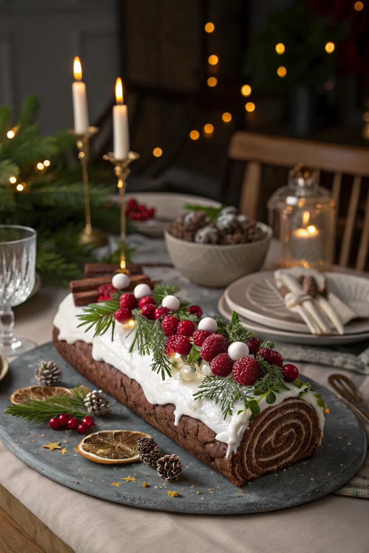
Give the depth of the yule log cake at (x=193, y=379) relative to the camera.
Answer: 1.018 m
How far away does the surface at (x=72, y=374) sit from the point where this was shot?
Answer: 1.167 m
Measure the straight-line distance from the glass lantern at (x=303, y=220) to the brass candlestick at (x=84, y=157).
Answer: 0.374 m
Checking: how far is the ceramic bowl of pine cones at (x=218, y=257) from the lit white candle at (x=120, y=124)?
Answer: 0.229 m
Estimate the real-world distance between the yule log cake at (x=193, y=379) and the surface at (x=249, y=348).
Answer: 0.068 m
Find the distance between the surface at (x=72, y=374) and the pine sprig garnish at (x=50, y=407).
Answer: 0.106 m
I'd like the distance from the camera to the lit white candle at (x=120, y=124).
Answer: 1.330 m
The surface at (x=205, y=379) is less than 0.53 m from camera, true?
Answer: No
